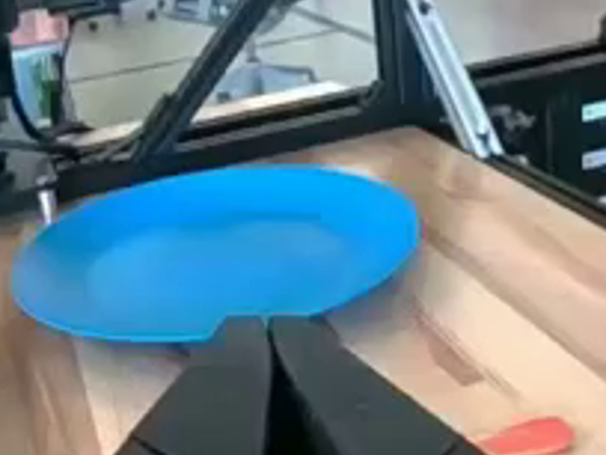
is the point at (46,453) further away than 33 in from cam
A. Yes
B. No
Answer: B.
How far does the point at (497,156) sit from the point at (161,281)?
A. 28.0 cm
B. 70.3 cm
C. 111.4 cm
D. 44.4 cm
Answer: A.
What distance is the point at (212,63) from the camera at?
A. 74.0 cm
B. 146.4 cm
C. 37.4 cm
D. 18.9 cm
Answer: A.
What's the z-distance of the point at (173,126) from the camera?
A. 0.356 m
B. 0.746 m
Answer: B.
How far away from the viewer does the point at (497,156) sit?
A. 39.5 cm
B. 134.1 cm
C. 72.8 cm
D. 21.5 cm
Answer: C.
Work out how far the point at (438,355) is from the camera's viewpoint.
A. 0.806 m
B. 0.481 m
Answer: B.
